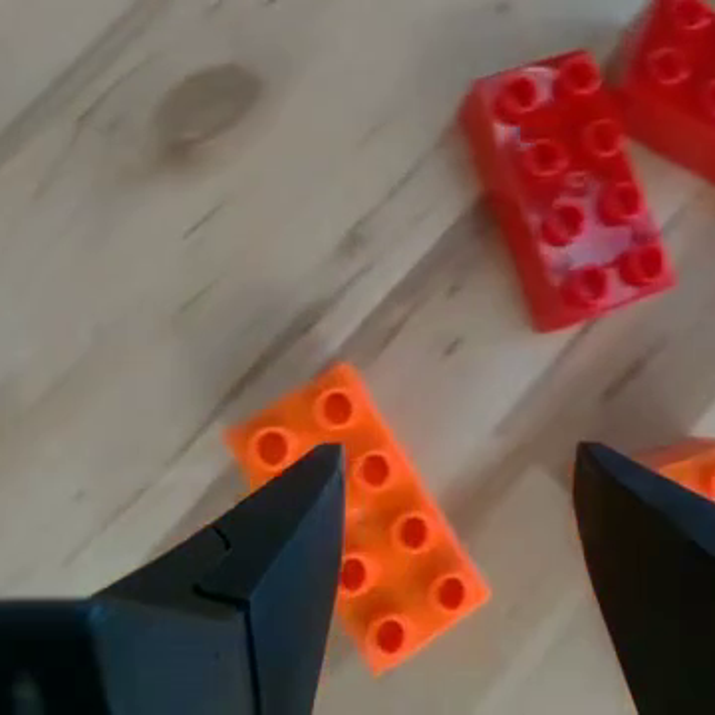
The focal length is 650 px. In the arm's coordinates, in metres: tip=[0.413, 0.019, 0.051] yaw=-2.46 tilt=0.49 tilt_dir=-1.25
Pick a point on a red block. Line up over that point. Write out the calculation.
Red block: pixel (541, 126)
Going straight down, the gripper lands at: (405, 453)
Error right in the picture ≈ 0.029 m
Error up in the picture ≈ 0.078 m
Picture right, in the arm's axes = (cos(yaw), sin(yaw)) = (cos(-2.46), sin(-2.46)) = (-0.777, -0.630)
Picture up, in the arm's axes = (-sin(yaw), cos(yaw)) = (0.630, -0.777)
Move = error right * picture right + error up * picture up = 0.029 * (-0.777, -0.630) + 0.078 * (0.630, -0.777) = (0.027, -0.079) m
New position = tip + move = (0.413, 0.019) + (0.027, -0.079) = (0.440, -0.060) m
Length of the move = sqrt(0.027^2 + (-0.079)^2) = 0.083 m
Already lined up (within 0.02 m)? 0.083 >= 0.02, so no
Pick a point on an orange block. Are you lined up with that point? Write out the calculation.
Orange block: pixel (414, 586)
Going straight down, the gripper lands at: (405, 453)
Error right in the picture ≈ -0.001 m
Error up in the picture ≈ -0.029 m
Picture right, in the arm's axes = (cos(yaw), sin(yaw)) = (cos(-2.46), sin(-2.46)) = (-0.777, -0.630)
Picture up, in the arm's axes = (-sin(yaw), cos(yaw)) = (0.630, -0.777)
Move = error right * picture right + error up * picture up = -0.001 * (-0.777, -0.630) + (-0.029) * (0.630, -0.777) = (-0.017, 0.023) m
New position = tip + move = (0.413, 0.019) + (-0.017, 0.023) = (0.396, 0.042) m
Length of the move = sqrt((-0.017)^2 + 0.023^2) = 0.029 m
Lined up (within 0.02 m)? 0.029 >= 0.02, so no
